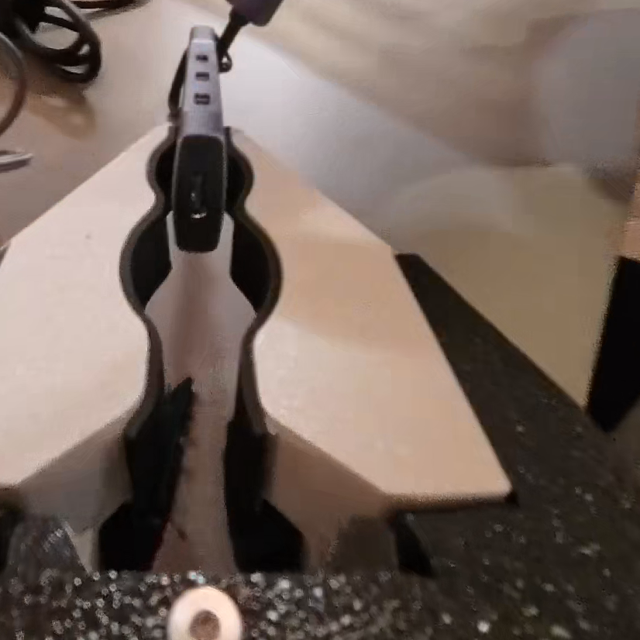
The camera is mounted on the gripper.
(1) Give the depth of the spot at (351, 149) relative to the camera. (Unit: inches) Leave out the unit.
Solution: 9.4
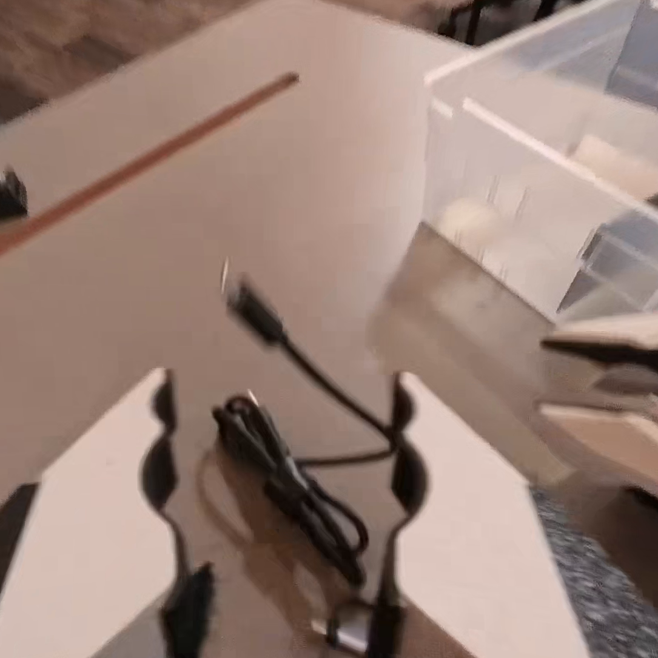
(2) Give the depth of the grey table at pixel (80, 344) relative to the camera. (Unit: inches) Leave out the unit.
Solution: 13.2
